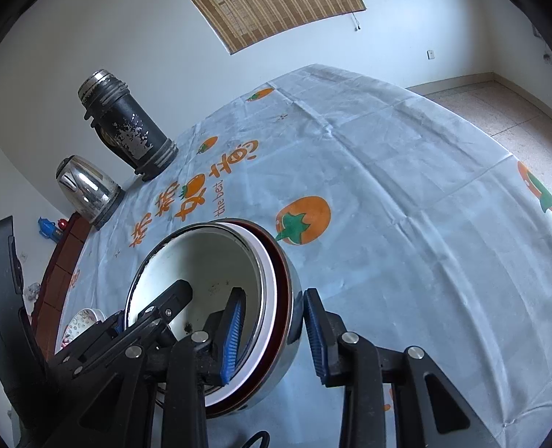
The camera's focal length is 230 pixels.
<question>Compare the point at (x=258, y=372) with the point at (x=353, y=237): which one is closer to the camera?</question>
<answer>point at (x=258, y=372)</answer>
<question>How far does the point at (x=123, y=178) sit from the point at (x=234, y=304), in centimetres? Digits only.</question>
<answer>230.1</answer>
<question>distance camera the point at (x=286, y=343)
(in centimetres) Digits only.</question>
<answer>8.7</answer>
<question>Q: distance between the point at (x=258, y=372) and the point at (x=353, y=237), in centimetres? Digits only.</question>
<answer>12.6</answer>
<question>Quick one: how much further out is the point at (x=176, y=109) than the point at (x=234, y=304), in centimetres? Digits only.</question>
<answer>140.0</answer>
<question>what's the real distance the point at (x=349, y=351) to the point at (x=176, y=109)
(in centimetres) Digits only.</question>
<answer>191.3</answer>
<question>Of the two, the point at (x=123, y=178) and the point at (x=349, y=351), which is closest to the camera?</question>
<answer>point at (x=349, y=351)</answer>
